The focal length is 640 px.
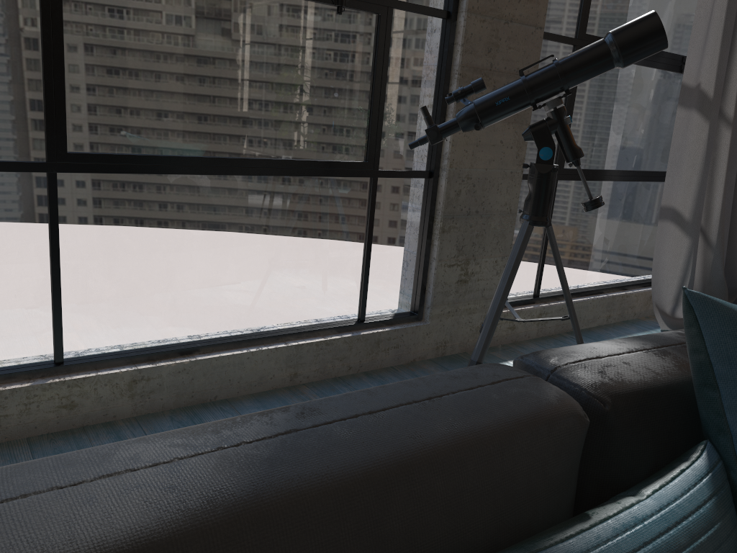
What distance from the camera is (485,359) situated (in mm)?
2903

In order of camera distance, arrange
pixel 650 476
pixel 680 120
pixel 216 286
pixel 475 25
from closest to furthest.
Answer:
1. pixel 650 476
2. pixel 216 286
3. pixel 475 25
4. pixel 680 120

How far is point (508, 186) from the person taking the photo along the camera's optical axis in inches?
112

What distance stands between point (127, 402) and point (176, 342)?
0.25 meters

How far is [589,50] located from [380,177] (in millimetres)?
909

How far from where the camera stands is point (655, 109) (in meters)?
3.45

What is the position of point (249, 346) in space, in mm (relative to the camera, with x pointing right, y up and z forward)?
(-439, -259, 2353)

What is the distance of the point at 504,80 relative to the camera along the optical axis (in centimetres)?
268

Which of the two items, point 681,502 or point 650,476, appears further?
point 650,476

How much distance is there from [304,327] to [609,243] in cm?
192

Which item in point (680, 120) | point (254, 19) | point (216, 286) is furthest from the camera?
point (680, 120)

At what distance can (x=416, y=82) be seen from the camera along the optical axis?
251 cm

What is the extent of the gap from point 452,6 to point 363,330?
1329mm

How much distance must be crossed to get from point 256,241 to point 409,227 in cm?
70

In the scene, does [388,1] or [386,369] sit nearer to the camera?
[388,1]

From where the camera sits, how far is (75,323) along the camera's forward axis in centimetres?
201

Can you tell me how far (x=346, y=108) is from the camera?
2359 millimetres

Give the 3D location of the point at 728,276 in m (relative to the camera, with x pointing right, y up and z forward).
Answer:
(2.08, 0.00, 3.70)

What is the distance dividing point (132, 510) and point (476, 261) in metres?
2.40

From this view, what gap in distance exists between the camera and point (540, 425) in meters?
0.84

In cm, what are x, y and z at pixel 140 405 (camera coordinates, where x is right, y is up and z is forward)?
(-76, -43, 212)

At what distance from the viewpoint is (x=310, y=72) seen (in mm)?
2241

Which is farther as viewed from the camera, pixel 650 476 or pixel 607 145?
pixel 607 145
